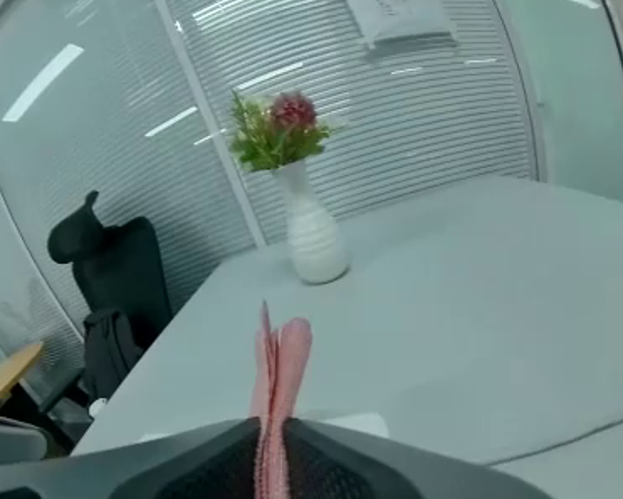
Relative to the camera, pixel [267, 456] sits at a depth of 8.4 cm.
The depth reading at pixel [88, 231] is 63.7 cm.
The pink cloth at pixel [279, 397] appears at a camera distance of 9.3 cm.
